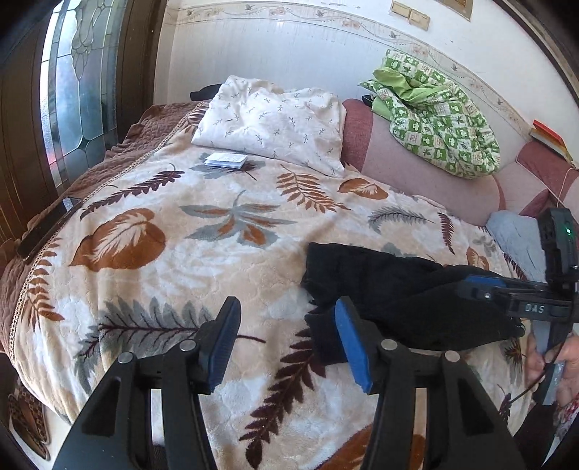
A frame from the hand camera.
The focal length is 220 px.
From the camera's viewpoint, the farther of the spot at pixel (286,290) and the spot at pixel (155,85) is the spot at pixel (155,85).
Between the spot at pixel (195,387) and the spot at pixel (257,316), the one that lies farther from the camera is the spot at pixel (257,316).
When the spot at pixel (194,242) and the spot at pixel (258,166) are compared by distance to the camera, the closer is the spot at pixel (194,242).
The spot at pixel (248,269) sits 23.0 cm from the camera.
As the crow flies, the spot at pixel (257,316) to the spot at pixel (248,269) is 5.2 cm.
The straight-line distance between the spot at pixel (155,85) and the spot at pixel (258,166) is 82.2 cm.
